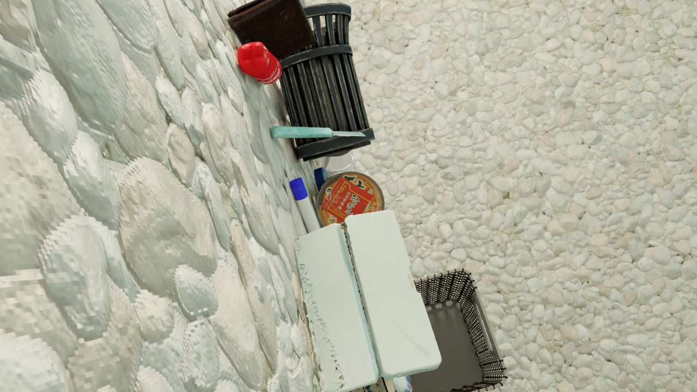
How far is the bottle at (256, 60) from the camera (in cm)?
68.9
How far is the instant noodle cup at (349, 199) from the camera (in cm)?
94.2
